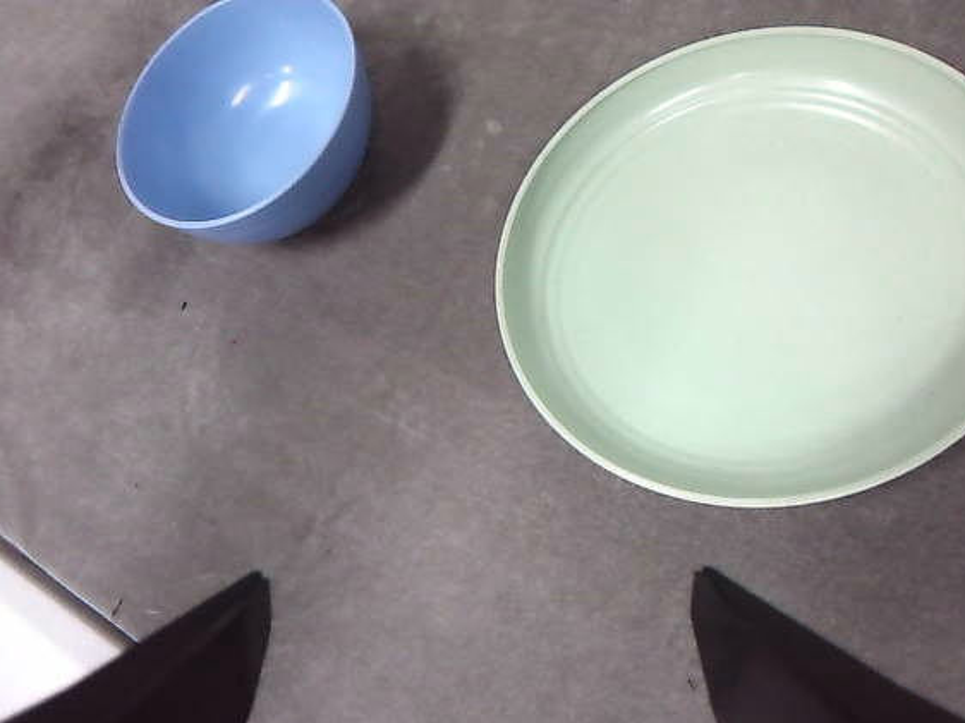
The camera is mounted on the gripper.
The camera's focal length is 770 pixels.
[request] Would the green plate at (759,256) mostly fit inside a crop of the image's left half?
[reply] no
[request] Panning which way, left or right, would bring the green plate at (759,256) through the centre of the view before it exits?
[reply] right
